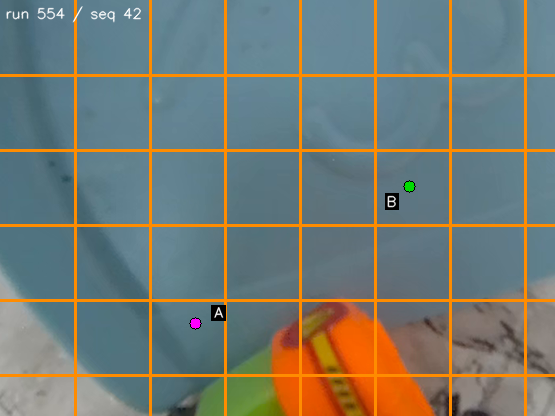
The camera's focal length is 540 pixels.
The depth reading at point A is 103 millimeters.
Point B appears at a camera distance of 98 millimeters.
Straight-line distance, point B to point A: 45 millimeters.
